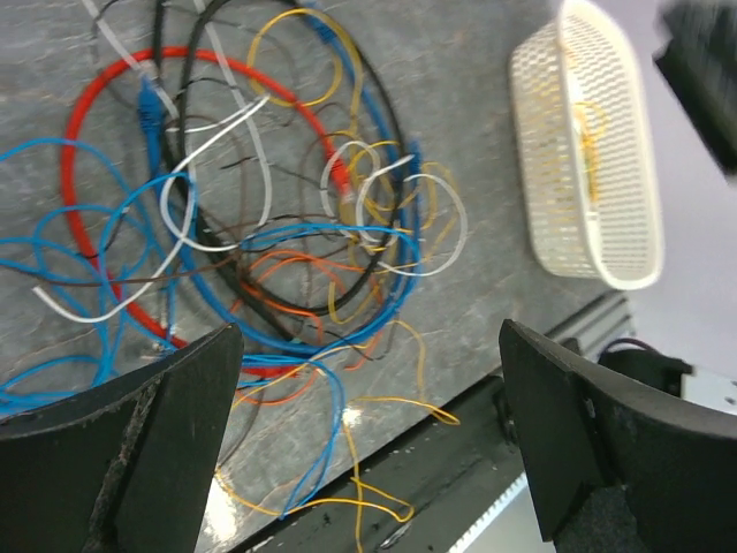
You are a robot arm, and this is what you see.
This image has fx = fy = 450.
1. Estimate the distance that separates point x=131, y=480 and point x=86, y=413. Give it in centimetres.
About 1.6 cm
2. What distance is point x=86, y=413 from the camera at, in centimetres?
About 7.8 cm
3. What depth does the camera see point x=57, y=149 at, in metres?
About 0.247 m
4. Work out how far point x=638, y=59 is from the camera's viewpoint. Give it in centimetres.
About 65.5 cm
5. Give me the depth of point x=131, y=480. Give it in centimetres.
About 8.2 cm
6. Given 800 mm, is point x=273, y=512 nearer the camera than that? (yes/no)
Yes
